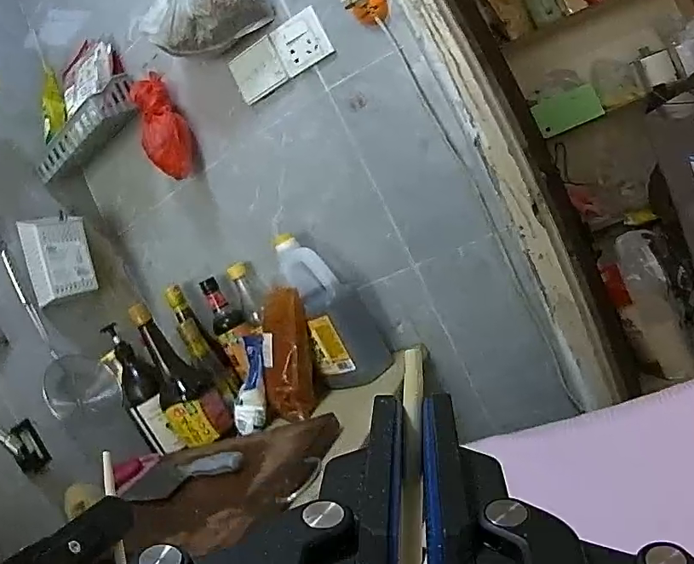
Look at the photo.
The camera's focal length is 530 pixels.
> what depth is point (283, 492) at
(in meters) Just the number.
0.52
> Report the point-to-point distance between point (685, 95) and point (233, 9). (in meters) Just the number.
1.49
> Between point (685, 95) and point (245, 417), which is nearer the lens?
point (245, 417)
> Check whether the distance from the camera to point (233, 9) exceeds 0.3 m.
Yep
> How far from the camera would you say point (519, 37) is, in meters? Just the number.
1.71
